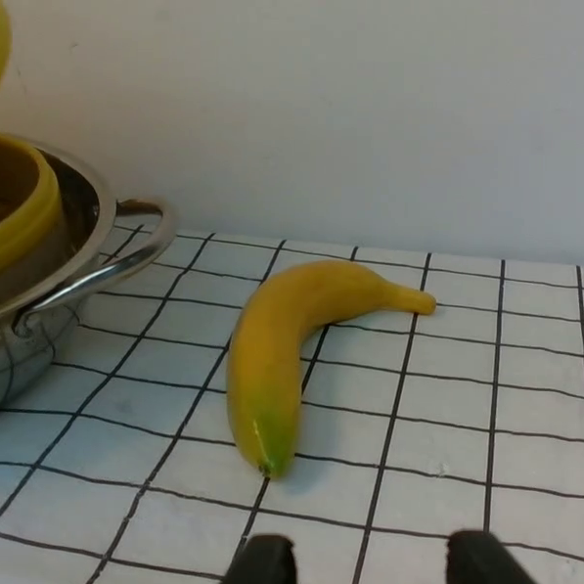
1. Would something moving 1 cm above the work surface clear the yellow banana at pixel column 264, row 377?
nope
